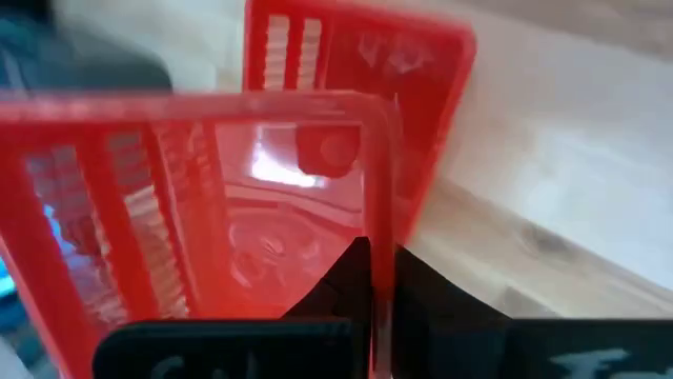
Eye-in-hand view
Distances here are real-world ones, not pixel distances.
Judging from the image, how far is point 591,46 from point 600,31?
6 mm
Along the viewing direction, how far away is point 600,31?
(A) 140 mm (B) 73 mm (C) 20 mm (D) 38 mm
(A) 140 mm
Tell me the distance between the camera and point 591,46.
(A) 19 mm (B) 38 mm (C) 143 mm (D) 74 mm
(C) 143 mm
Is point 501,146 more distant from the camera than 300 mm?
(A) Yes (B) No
(B) No
